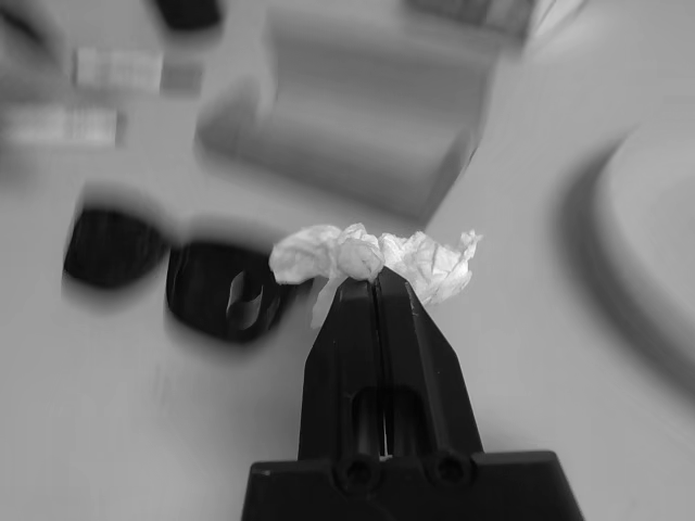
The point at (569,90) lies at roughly 303 mm from the camera.
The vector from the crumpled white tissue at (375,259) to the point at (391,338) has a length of 33 mm.
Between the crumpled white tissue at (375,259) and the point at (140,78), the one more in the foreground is the crumpled white tissue at (375,259).
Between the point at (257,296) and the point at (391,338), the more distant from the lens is the point at (257,296).
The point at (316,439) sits 75 mm from the camera.
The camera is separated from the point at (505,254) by 217 mm.
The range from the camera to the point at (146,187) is 280 mm.
